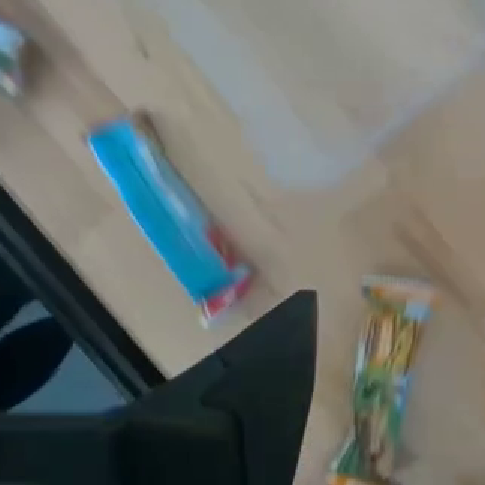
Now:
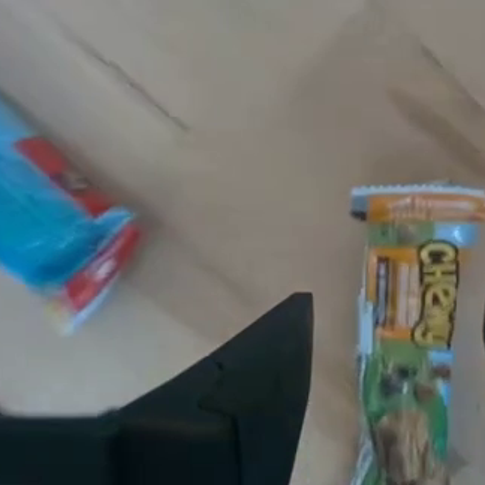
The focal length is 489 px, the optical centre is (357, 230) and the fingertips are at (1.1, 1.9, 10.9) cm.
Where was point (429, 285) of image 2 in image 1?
[398, 337]
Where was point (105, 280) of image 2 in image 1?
[227, 302]
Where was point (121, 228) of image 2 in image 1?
[242, 277]
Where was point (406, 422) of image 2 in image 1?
[375, 416]
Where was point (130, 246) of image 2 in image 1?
[244, 287]
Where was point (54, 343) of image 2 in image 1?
[193, 331]
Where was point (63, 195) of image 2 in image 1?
[217, 254]
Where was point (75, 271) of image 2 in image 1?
[213, 294]
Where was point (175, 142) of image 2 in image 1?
[275, 237]
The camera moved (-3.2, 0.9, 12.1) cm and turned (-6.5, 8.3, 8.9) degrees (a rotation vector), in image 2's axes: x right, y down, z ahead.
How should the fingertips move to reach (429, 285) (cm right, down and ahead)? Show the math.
Match in image 1: (398, 337)
Lens distortion: small
With the camera's turn undone = (398, 337) rotated by (6.5, -8.3, -8.9) degrees = (339, 278)
Parallax in x = 339 - 429 = -90 px
Pixels from centre = 339 - 357 = -18 px
Depth = (focal length * move right - pixels from centre * move ahead) / parallax = (489 * (-3.2) - (-18) * 12.1) / (-90) = (-1564.8 - (-217.8)) / (-90) = -1347 / (-90) = 15.0 cm
Right of the camera = (x - centre x) * depth / focal length = (429 - 357) * 15.0 / 489 = 2.2 cm
Down from the camera = (y - centre y) * depth / focal length = (285 - 230) * 15.0 / 489 = 1.7 cm
From the fingertips = (right, down, depth) - fingertips = (2.2, 1.7, 15.0) - (1.1, 1.9, 10.9) = (1.1, -0.2, 4.1) cm
Between the fingers? no
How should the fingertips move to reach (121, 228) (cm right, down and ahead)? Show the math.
Match in image 1: (242, 277)
Lens distortion: small
With the camera's turn undone = (242, 277) rotated by (6.5, -8.3, -8.9) degrees = (170, 246)
Parallax in x = 170 - 121 = 49 px
Pixels from centre = 170 - 357 = -187 px
Depth = (focal length * move right - pixels from centre * move ahead) / parallax = (489 * (-3.2) - (-187) * 12.1) / 49 = (-1564.8 - (-2262.7)) / 49 = 697.9 / 49 = 14.2 cm
Right of the camera = (x - centre x) * depth / focal length = (121 - 357) * 14.2 / 489 = -6.9 cm
Down from the camera = (y - centre y) * depth / focal length = (228 - 230) * 14.2 / 489 = -0.1 cm
From the fingertips = (right, down, depth) - fingertips = (-6.9, -0.1, 14.2) - (1.1, 1.9, 10.9) = (-8.0, -2.0, 3.3) cm
Between the fingers? no
